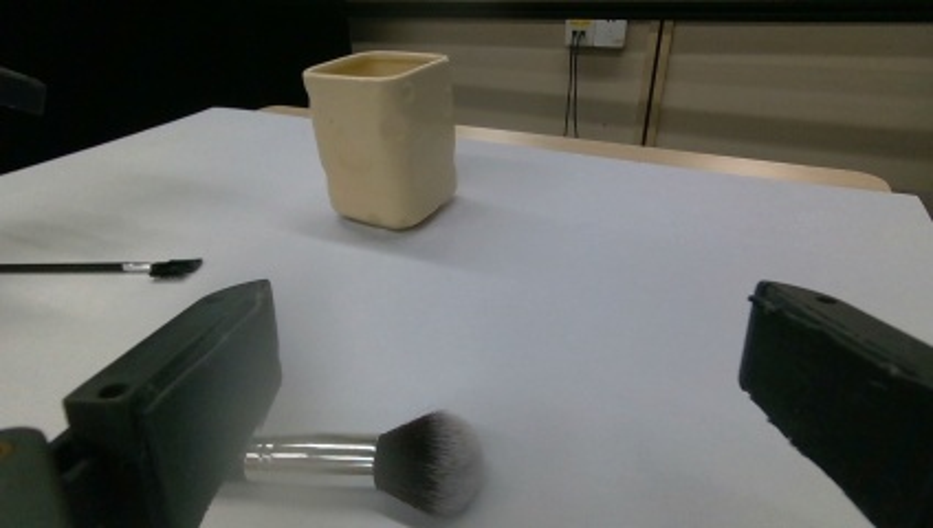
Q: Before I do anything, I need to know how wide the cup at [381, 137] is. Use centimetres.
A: 9.6 centimetres
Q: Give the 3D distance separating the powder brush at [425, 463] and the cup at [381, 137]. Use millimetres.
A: 208 millimetres
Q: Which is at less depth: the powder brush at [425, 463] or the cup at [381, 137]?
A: the powder brush
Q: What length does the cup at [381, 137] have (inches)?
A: 5.4 inches
